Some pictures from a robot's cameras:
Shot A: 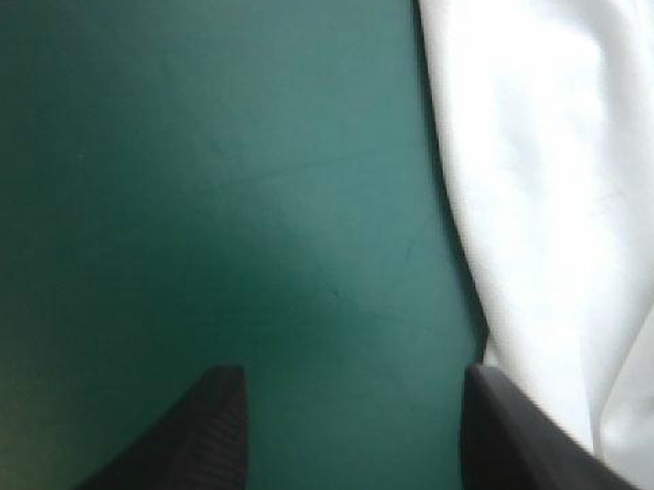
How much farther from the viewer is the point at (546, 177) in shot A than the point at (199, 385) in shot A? 14.3 centimeters.
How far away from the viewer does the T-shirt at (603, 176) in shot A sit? 25.3 centimeters.
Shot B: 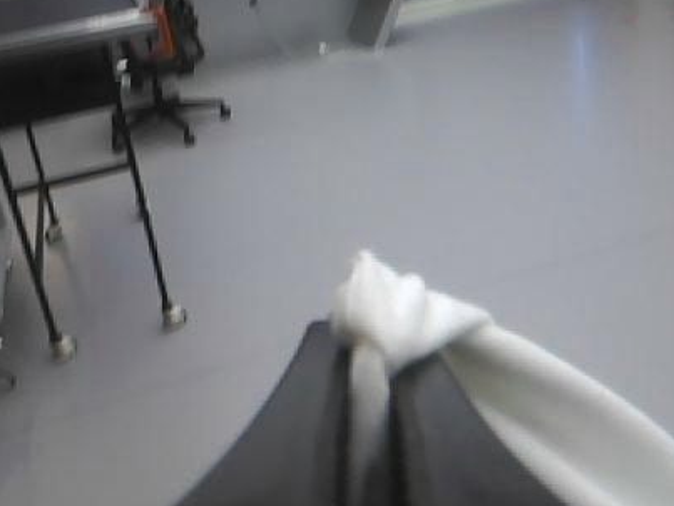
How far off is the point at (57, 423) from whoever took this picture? 187.9 centimeters.
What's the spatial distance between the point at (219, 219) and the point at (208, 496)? 259.9 centimeters.
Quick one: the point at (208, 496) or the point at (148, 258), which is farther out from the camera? The point at (148, 258).
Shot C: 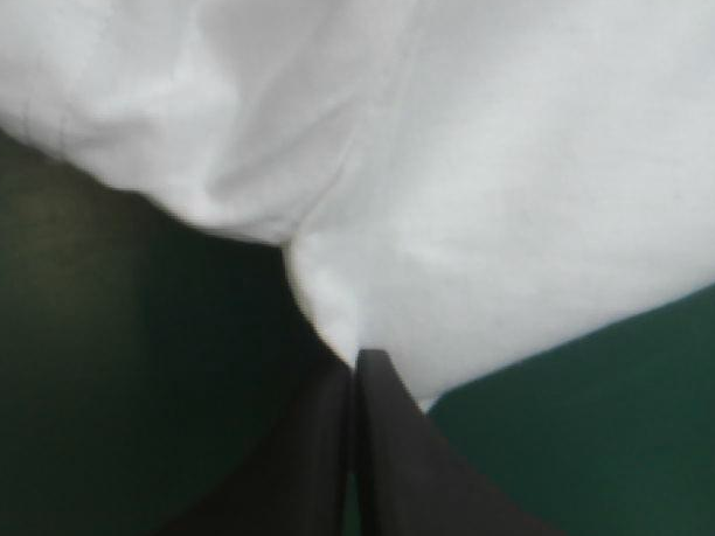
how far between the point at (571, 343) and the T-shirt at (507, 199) 4.0 centimeters.
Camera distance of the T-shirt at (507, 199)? 12.9 centimeters.
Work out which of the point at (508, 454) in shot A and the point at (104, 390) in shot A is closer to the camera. The point at (508, 454) in shot A.
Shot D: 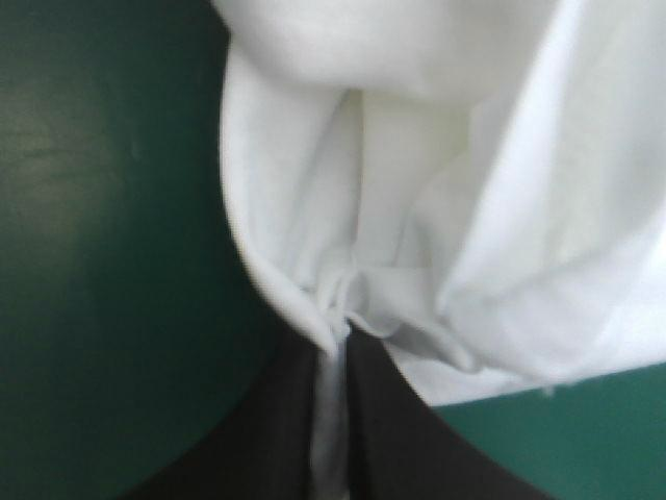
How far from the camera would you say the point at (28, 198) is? 10.1 centimeters.
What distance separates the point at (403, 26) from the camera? 8.7 centimeters.
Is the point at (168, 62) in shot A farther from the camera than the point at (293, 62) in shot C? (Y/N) Y.
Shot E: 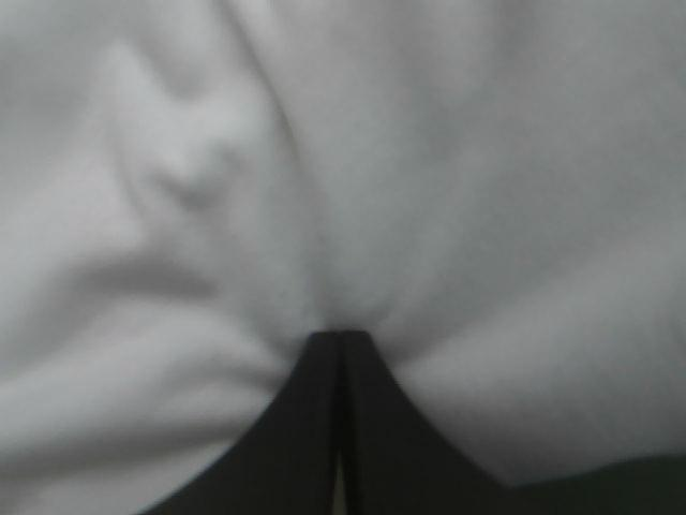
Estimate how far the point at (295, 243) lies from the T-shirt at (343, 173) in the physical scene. 1.9 centimeters.
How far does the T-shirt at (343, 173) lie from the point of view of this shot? 12.0 centimeters.
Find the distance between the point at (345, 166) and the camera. 12.0 centimeters.
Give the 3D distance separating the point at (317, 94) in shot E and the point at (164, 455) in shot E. 8.9 centimeters.
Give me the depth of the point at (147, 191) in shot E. 11.9 centimeters.
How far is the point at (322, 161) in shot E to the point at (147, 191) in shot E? 4.0 centimeters.
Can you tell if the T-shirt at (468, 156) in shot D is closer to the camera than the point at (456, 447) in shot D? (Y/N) N.
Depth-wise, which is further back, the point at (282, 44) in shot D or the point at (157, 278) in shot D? The point at (157, 278) in shot D.
